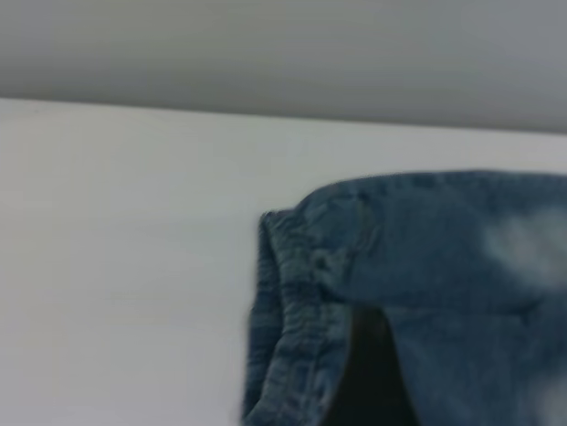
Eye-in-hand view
What's the straight distance from the surface at (x=84, y=360) over to the pants near (x=450, y=298)? -> 0.350 meters
Estimate the true distance between the surface at (x=264, y=344) and the surface at (x=151, y=142). -> 0.278 meters
If I'm looking through this camera, how far away is the pants near (x=450, y=298)? -> 0.561 meters
